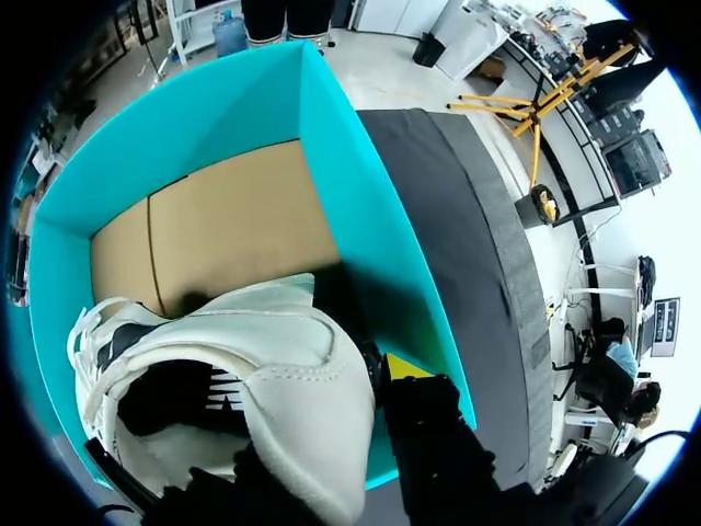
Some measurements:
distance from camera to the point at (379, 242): 13 cm
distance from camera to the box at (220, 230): 20 cm
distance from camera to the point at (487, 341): 26 cm
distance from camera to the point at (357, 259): 18 cm
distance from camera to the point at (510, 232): 31 cm
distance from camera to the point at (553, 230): 146 cm
